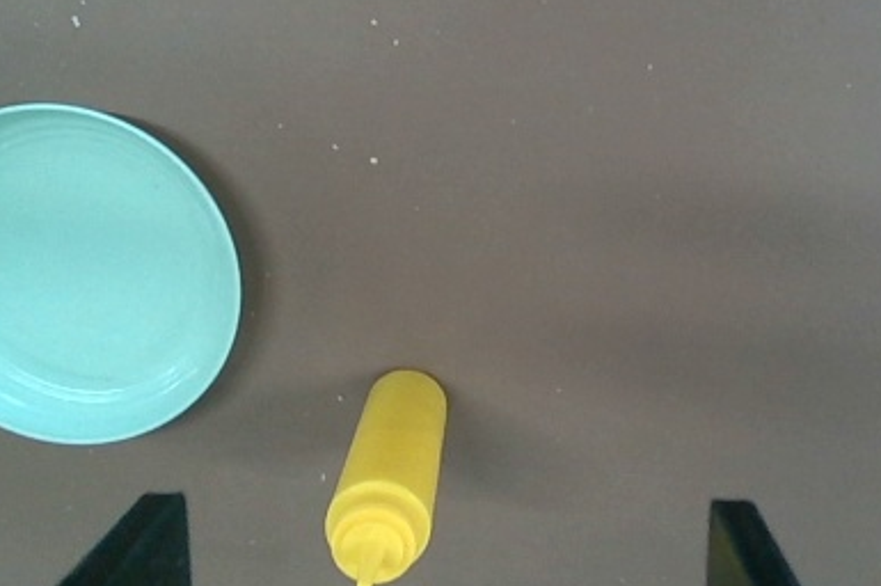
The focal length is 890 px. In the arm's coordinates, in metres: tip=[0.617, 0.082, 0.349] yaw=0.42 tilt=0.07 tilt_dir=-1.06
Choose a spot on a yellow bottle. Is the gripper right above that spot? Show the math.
Yellow bottle: at (381, 513)
Where the gripper would land: (486, 186)
Error right in the image ≈ -0.046 m
Error up in the image ≈ -0.121 m
Image right, in the arm's axes = (cos(yaw), sin(yaw)) = (cos(0.42), sin(0.42)) = (0.913, 0.408)
Image up, in the arm's axes = (-sin(yaw), cos(yaw)) = (-0.408, 0.913)
Move = error right × image right + error up × image up = -0.046 × (0.913, 0.408) + (-0.121) × (-0.408, 0.913) = (0.007, -0.129) m
Goal = tip + move = (0.617, 0.082) + (0.007, -0.129) = (0.624, -0.047) m
Distance to move = √(0.007² + (-0.129)²) = 0.129 m
Lined up (within 0.02 m)? 0.129 ≥ 0.02, so no
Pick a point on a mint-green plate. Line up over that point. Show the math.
Mint-green plate: at (60, 262)
Where the gripper would land: (486, 186)
Error right in the image ≈ -0.247 m
Error up in the image ≈ -0.040 m
Image right, in the arm's axes = (cos(yaw), sin(yaw)) = (cos(0.42), sin(0.42)) = (0.913, 0.408)
Image up, in the arm's axes = (-sin(yaw), cos(yaw)) = (-0.408, 0.913)
Move = error right × image right + error up × image up = -0.247 × (0.913, 0.408) + (-0.040) × (-0.408, 0.913) = (-0.209, -0.137) m
Goal = tip + move = (0.617, 0.082) + (-0.209, -0.137) = (0.408, -0.055) m
Distance to move = √((-0.209)² + (-0.137)²) = 0.250 m
Lined up before moving (within 0.02 m)? 0.250 ≥ 0.02, so no
